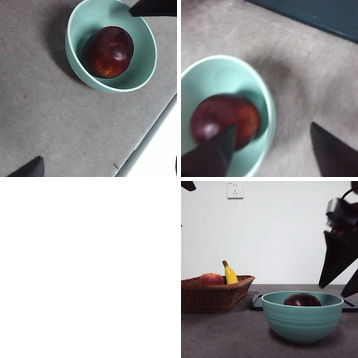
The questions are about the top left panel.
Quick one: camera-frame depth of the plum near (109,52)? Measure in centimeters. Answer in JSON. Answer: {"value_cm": 28.9}
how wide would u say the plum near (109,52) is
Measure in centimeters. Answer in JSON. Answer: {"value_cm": 5.9}
